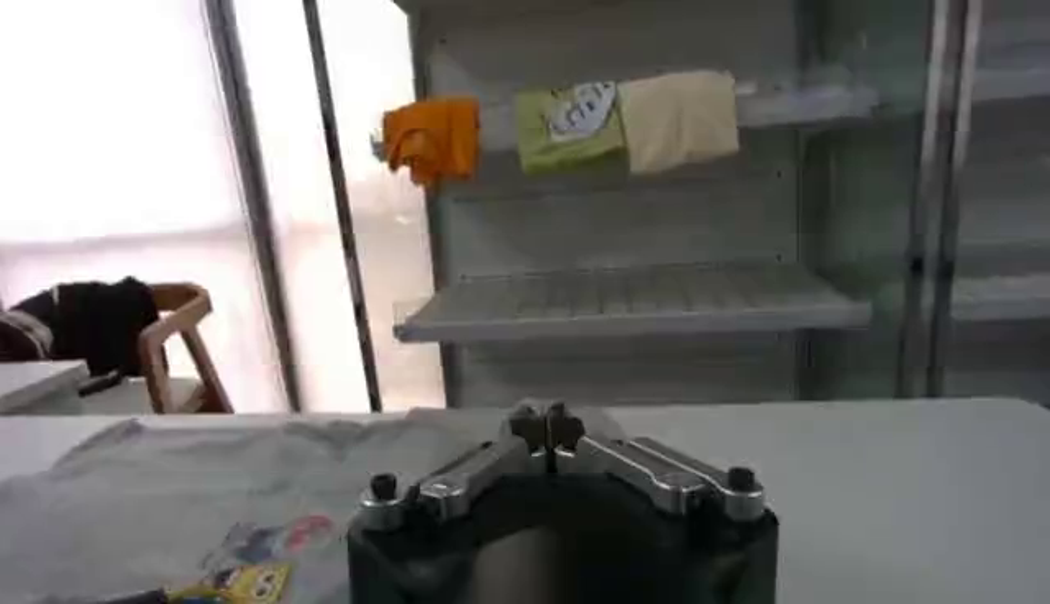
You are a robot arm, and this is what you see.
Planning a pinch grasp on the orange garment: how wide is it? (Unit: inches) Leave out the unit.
7.1
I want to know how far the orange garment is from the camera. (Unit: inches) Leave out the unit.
38.0
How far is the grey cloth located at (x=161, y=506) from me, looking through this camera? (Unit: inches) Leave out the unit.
16.1
